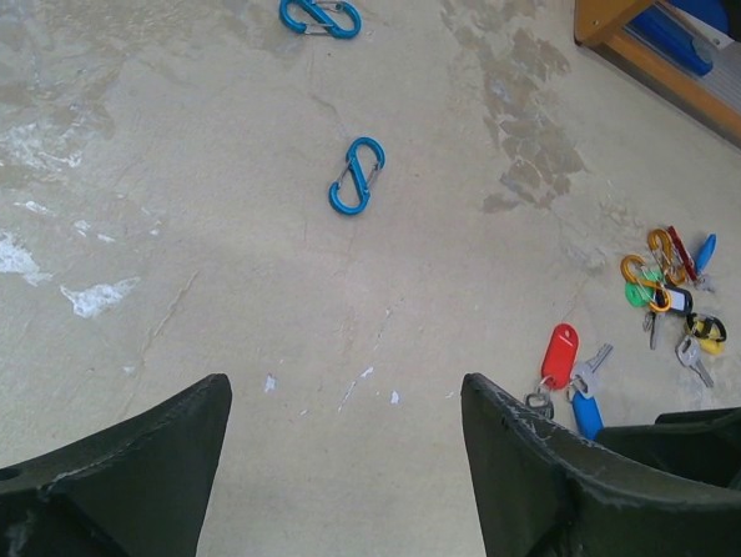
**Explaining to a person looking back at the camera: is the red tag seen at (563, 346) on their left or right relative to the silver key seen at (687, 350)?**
right

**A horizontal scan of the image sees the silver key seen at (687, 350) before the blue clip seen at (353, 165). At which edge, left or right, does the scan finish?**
left

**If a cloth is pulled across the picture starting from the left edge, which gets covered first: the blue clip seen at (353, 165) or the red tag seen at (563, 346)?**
the blue clip

